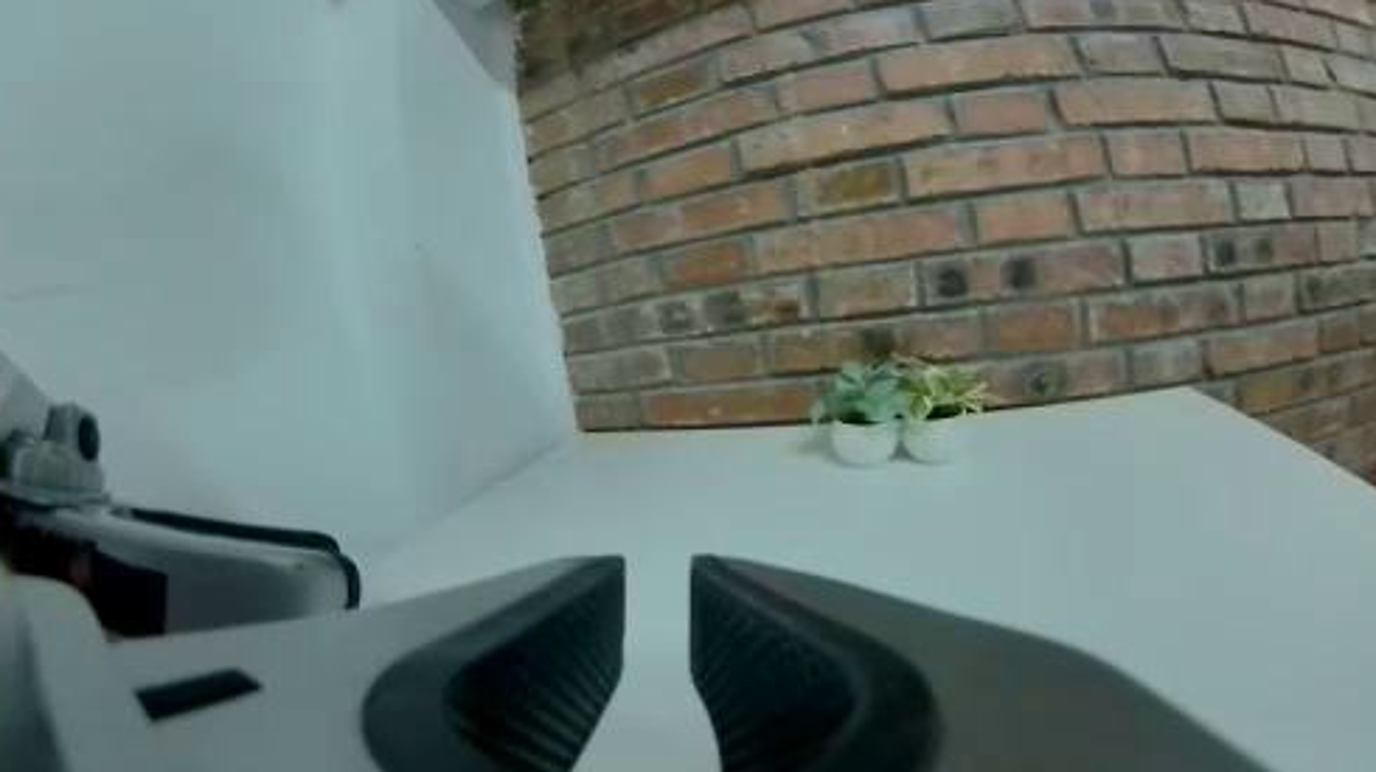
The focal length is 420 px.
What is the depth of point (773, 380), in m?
0.497
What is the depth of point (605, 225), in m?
0.555
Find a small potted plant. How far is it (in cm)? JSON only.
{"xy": [860, 402], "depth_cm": 34.6}
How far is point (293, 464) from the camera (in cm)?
39.5
